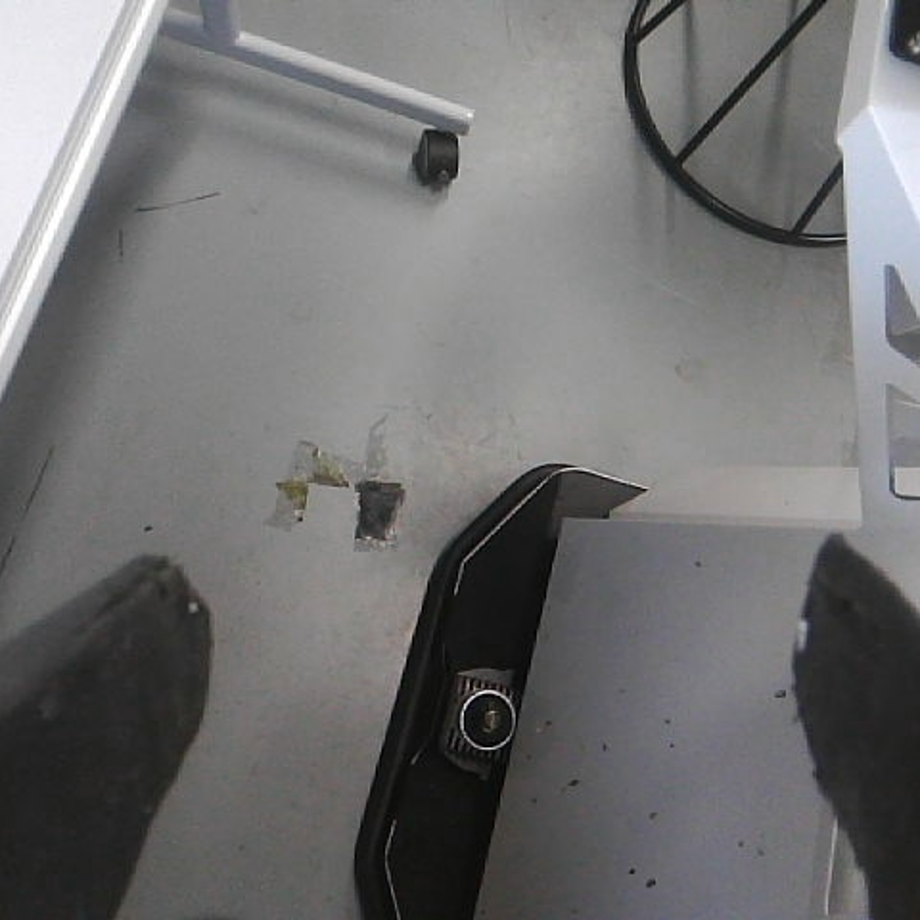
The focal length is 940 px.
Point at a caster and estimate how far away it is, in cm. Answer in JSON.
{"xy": [439, 158], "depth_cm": 104.7}
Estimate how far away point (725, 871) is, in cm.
52.1
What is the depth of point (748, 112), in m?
1.24
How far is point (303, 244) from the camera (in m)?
1.05
